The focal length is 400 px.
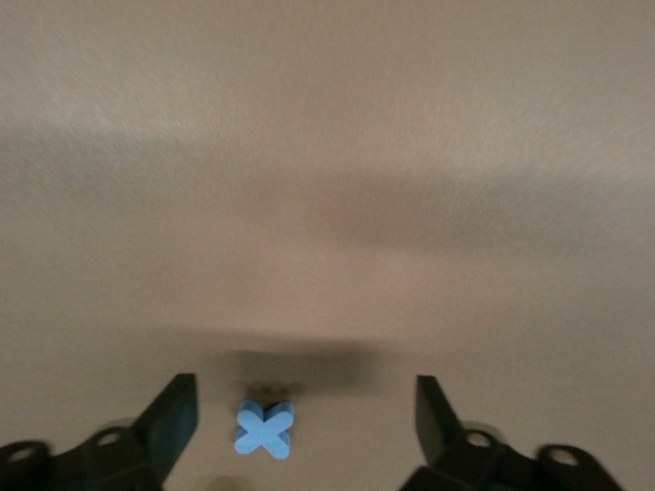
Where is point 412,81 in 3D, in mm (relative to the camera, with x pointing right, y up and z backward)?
(32, 65, -152)

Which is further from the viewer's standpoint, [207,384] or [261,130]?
[207,384]

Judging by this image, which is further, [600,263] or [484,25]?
[600,263]

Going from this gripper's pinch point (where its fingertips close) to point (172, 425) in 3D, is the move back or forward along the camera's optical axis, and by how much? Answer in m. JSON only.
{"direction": "back", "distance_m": 0.036}

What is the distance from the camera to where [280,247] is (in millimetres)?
164

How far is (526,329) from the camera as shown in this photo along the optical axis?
0.573ft

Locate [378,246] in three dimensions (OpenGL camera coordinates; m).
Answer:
(0.020, 0.002, -0.165)

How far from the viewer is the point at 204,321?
0.555 ft

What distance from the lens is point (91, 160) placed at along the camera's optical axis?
0.15m

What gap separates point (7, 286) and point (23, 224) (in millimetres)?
28

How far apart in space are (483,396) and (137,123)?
0.19m

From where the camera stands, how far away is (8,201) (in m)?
0.16

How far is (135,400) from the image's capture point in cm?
17.6

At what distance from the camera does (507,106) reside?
155 mm

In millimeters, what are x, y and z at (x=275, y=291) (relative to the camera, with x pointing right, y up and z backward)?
(-23, -17, -167)

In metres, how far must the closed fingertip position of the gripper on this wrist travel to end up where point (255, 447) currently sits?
0.04

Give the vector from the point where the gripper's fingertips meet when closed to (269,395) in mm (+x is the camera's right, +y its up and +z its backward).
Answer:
(-17, -3, -13)

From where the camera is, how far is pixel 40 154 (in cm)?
15.3

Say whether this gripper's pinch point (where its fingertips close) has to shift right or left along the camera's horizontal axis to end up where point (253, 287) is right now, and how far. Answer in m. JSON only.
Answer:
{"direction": "left", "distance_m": 0.022}

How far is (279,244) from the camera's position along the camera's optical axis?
16.3 cm

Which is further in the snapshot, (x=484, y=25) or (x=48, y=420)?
(x=48, y=420)

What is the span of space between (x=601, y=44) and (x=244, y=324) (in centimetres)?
18.1

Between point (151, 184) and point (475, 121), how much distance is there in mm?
131

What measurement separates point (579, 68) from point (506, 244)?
0.243 feet

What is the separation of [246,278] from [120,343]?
0.06 m
